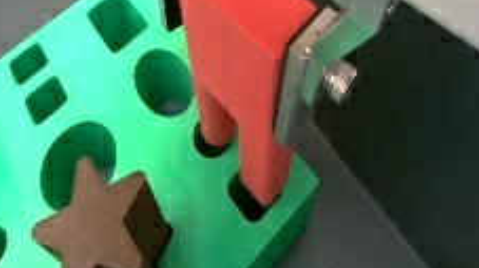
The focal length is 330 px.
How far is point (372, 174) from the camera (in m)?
0.236
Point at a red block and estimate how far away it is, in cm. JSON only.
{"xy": [241, 20], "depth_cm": 11.6}
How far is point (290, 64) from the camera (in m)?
0.110
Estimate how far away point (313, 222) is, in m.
0.237
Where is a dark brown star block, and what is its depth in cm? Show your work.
Position in the image: (110, 241)
Opposite edges: (61, 267), (161, 217)
Apparent span = √((161 − 61)² + (267 − 217)²) = 112 px
True span ≈ 5.1 cm
Distance = focal length × true span / apparent span = 330 × 5.1 / 112 = 15.0 cm
